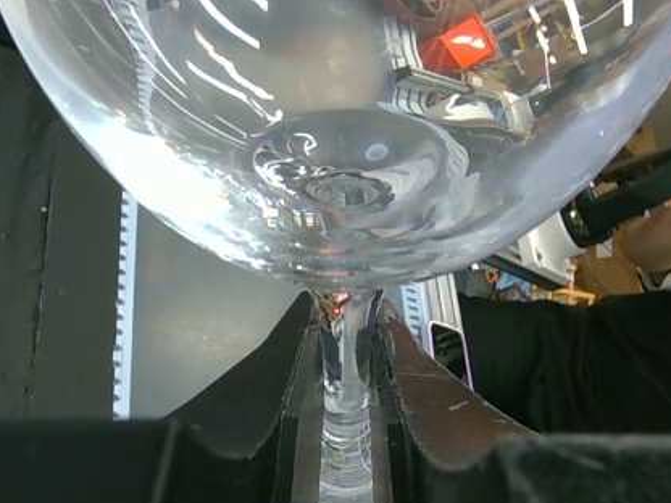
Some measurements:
Query: Does the surface at (378, 316) or the surface at (541, 379) sit farther from the camera?
Result: the surface at (541, 379)
Query: In this picture, how far from the camera is the surface at (363, 205)? A rough figure will do.
Result: 10 centimetres
Query: Guess how far the surface at (629, 345) is from the lens. A rough figure will do.
Result: 102 centimetres
Query: Estimate the true distance between the surface at (187, 29) and the surface at (629, 345). A rough figure will do.
Result: 107 centimetres
Query: quick q: the surface at (187, 29) under 5 centimetres from the cam?
Result: no
Query: How far do you reckon the surface at (378, 316) is from the surface at (363, 205)? A rough figure will do.
Result: 3 centimetres
